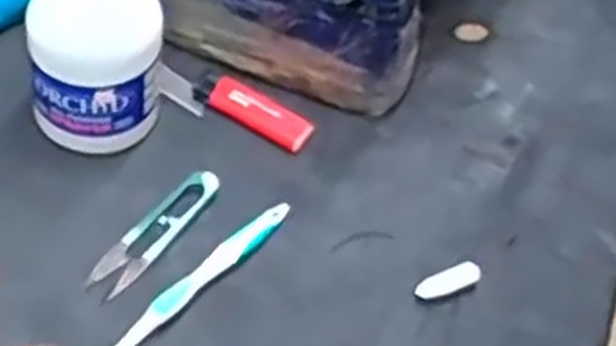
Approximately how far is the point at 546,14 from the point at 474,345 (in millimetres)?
285

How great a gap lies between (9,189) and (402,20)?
25.5 cm

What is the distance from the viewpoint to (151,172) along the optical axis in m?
0.59

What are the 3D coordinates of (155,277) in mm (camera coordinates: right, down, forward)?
(-85, 58, 542)

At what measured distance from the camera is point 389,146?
0.63 meters

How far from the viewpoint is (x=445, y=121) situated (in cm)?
65.0

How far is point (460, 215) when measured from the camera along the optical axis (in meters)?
0.61

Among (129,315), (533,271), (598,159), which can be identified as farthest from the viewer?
(598,159)

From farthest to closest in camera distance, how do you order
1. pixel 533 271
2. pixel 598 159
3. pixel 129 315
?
pixel 598 159 → pixel 533 271 → pixel 129 315

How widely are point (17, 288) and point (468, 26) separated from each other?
366 millimetres

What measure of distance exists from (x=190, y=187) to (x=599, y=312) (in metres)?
0.24

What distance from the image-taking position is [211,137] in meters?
0.61

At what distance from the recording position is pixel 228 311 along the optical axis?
0.54 metres

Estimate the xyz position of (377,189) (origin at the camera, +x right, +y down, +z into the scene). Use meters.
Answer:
(0.042, 0.009, 0.609)

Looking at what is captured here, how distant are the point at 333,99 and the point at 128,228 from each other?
0.540ft

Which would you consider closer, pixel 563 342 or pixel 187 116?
pixel 563 342

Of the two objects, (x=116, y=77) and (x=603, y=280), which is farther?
(x=603, y=280)

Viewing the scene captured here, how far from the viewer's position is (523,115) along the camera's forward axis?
25.90 inches

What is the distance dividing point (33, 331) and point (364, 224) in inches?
7.96

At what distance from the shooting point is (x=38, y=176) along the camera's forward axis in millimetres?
577

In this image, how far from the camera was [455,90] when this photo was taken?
672 mm

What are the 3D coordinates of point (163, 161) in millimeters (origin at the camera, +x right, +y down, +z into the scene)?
(-90, -7, 602)

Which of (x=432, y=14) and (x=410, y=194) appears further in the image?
(x=432, y=14)
